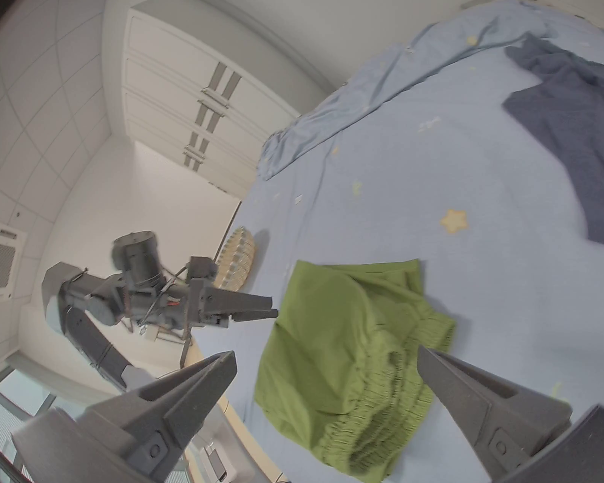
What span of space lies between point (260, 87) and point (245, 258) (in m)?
1.155

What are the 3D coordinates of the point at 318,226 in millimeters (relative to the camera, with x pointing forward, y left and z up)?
(445, -37, 36)

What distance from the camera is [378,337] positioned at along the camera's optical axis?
0.582ft

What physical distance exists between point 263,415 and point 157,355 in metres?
3.576

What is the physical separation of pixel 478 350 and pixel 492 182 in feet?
0.674

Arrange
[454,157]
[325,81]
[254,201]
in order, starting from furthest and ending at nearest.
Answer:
[325,81], [254,201], [454,157]

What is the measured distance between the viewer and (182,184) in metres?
3.068

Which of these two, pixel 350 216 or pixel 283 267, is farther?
pixel 283 267

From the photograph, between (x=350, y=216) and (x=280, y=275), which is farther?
(x=280, y=275)

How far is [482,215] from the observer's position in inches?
6.86

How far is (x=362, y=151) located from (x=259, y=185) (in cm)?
86.2

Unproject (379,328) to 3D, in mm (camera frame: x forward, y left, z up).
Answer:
(182, -81, -91)

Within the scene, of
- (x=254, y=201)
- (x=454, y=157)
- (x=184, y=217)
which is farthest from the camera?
(x=184, y=217)

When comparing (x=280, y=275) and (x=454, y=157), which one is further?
(x=280, y=275)

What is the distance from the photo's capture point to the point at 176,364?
265.4cm

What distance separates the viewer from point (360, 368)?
7.41 inches

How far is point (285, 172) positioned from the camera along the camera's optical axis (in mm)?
869

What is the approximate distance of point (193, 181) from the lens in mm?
3156

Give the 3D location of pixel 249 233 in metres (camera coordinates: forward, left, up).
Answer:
(0.669, 0.180, 0.030)

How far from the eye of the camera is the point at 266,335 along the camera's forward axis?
1.332 feet

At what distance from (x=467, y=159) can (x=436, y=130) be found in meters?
0.113

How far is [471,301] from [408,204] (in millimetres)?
172

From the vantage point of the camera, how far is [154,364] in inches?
96.20
